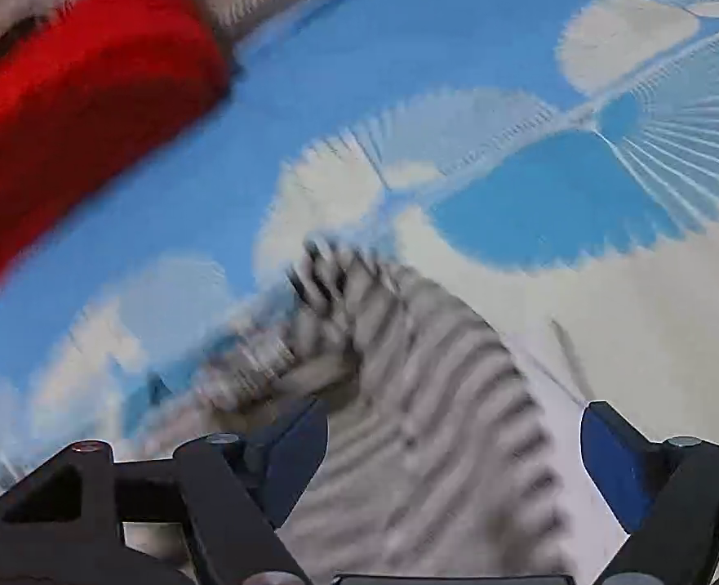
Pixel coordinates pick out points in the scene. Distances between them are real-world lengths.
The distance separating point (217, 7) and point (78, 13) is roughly 0.451 m.
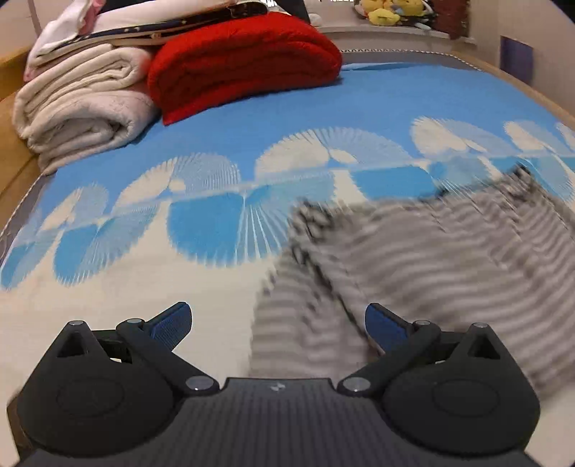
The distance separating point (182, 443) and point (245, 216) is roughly 0.344 m.
